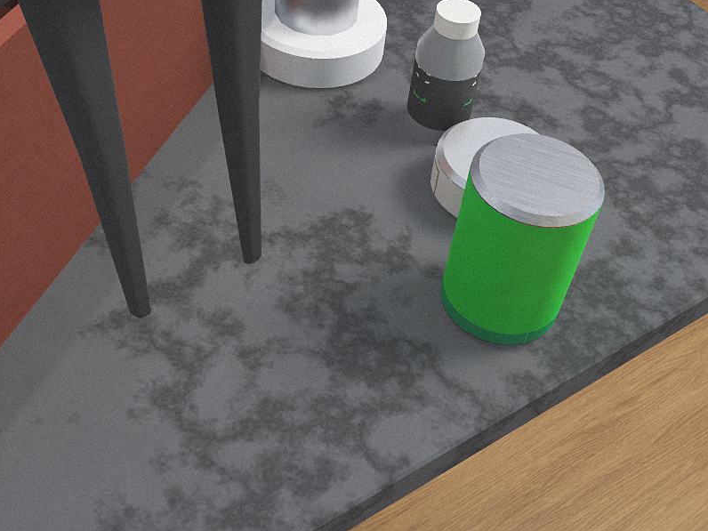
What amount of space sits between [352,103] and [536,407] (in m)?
0.28

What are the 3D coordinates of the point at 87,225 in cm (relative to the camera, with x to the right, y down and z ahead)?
(-16.8, -2.5, 58.7)

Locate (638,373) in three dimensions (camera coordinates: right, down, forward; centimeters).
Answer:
(48.9, 18.5, 160.8)

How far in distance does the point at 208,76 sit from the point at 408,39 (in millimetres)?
177

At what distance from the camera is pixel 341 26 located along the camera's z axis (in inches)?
27.75

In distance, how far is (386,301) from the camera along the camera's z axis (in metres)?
0.58

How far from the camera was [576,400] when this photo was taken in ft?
5.11

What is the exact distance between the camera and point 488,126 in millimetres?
649

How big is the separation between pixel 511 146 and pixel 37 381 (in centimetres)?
29.4

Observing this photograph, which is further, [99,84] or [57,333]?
[57,333]

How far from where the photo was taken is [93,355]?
53.4 cm

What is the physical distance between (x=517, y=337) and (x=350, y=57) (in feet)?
0.87

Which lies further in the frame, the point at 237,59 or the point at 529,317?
the point at 529,317

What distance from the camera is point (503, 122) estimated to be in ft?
2.15

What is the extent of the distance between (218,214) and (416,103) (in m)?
0.17

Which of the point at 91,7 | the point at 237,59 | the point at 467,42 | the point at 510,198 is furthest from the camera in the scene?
the point at 467,42

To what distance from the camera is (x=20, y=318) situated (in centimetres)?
54.3

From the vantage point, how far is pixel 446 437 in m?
0.52

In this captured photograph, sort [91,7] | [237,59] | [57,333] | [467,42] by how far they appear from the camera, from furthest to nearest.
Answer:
[467,42]
[57,333]
[237,59]
[91,7]

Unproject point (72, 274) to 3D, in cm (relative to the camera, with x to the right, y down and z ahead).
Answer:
(-17.3, 0.5, 57.2)

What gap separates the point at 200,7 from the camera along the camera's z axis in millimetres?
645

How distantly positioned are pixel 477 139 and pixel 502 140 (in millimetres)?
117
